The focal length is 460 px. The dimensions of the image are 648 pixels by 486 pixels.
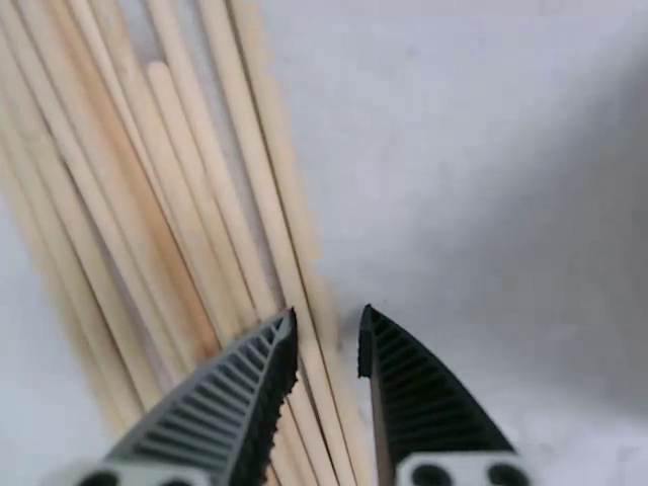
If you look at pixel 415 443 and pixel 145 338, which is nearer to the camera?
pixel 415 443

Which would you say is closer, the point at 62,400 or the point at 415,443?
the point at 415,443

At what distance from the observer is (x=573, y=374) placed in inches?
5.65

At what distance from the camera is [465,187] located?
12.2cm

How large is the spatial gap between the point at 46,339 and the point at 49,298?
16 millimetres

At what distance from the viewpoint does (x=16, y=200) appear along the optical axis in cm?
12.1

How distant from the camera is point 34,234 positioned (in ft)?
0.410

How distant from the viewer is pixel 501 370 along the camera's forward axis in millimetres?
144

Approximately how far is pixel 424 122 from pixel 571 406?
0.105 m

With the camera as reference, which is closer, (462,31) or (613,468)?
(462,31)

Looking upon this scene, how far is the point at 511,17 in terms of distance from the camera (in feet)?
0.350

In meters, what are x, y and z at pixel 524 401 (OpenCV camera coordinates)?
(0.067, 0.052, 0.148)

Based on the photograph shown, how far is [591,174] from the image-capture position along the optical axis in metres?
0.120

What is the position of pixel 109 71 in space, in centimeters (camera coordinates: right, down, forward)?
(-4.9, -4.0, 11.1)

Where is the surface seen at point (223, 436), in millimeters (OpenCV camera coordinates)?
(-18, 37, 88)

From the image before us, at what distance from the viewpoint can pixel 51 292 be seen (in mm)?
131

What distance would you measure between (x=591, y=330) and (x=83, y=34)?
0.517ft

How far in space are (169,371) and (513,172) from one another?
114 millimetres

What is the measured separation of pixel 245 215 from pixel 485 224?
66 mm

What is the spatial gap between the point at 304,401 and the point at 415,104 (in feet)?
0.315

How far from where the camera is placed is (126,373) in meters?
0.145
